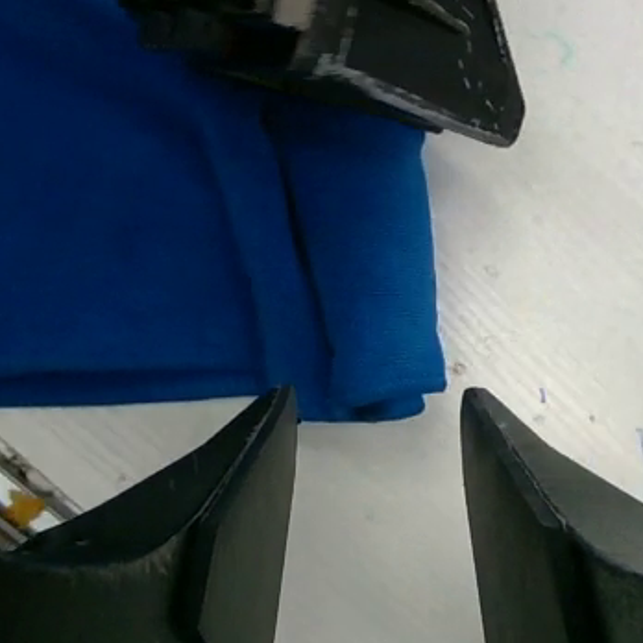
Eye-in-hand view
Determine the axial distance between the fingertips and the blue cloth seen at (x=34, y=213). 8.6 cm.
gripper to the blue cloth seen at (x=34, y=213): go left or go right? Left.
